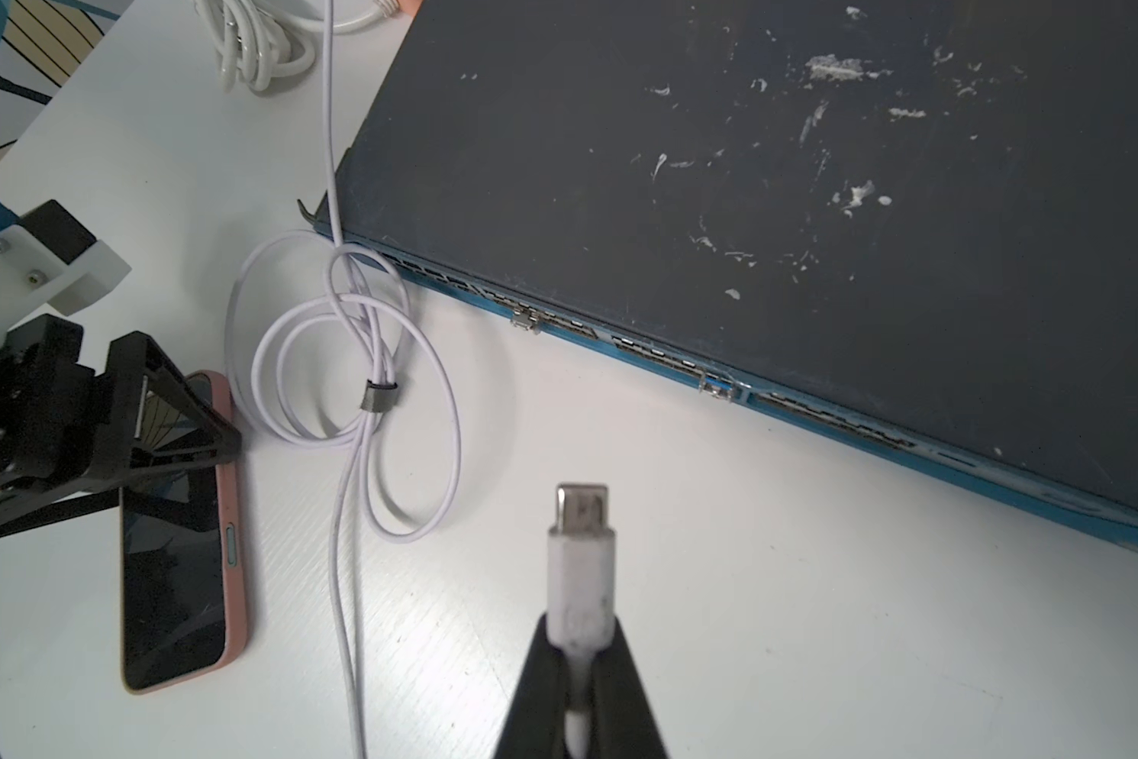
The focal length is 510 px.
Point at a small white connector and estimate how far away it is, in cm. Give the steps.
Pixel: (580, 537)
Endpoints: (546, 629), (614, 629)
Apparent size = 614 − 546 = 68 px
Physical size ≈ 1.1 cm
Depth = focal length × physical size / apparent size = 510 × 1.1 / 68 = 8.2 cm
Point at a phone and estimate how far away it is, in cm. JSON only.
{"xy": [183, 624], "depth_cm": 26.5}
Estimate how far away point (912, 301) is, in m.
0.191
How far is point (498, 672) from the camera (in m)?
0.232
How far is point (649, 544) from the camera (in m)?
0.232
